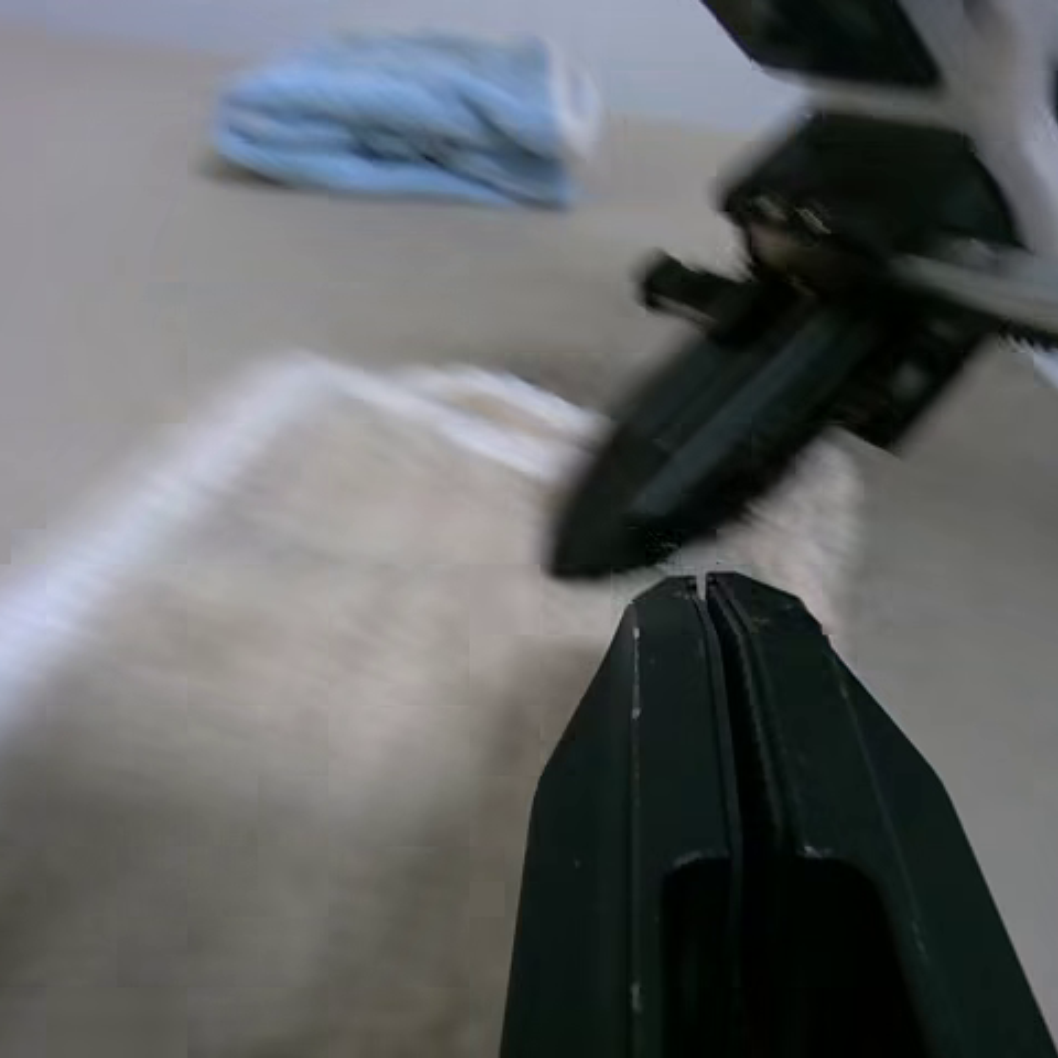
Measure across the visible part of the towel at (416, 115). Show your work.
Actual size ≈ 15.4 cm
Endpoints: (220, 101), (599, 128)
Size in the image = √((599 − 220)² + (128 − 101)²) = 380 px
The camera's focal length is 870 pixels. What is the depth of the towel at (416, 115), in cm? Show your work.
Depth = focal length × actual size ÷ size in the image = 870 × 15.4 ÷ 380 = 35.3 cm
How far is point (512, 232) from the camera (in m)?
0.354
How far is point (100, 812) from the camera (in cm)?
10.2
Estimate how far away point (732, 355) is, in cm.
16.6
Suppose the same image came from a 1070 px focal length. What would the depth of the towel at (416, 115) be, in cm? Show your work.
Depth = focal length × actual size ÷ size in the image = 1070 × 15.4 ÷ 380 = 43.4 cm
